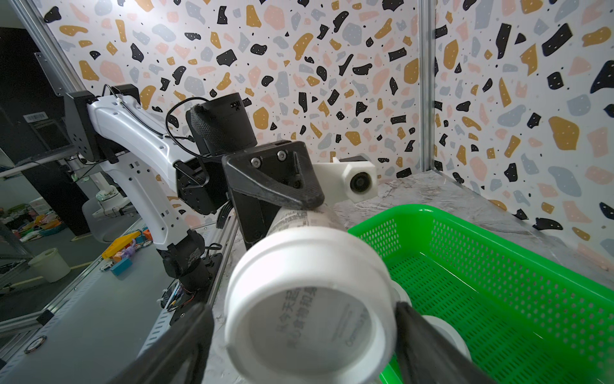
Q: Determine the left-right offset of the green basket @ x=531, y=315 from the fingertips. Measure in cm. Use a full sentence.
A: Seen from the wrist camera, the green basket is offset from the fingertips by 31.6 cm to the right.
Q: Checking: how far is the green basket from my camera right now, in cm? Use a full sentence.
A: From where the picture was taken, the green basket is about 29.7 cm away.
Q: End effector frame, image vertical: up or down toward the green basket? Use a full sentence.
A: For the jaws to point directly at the green basket, the camera frame direction is down.
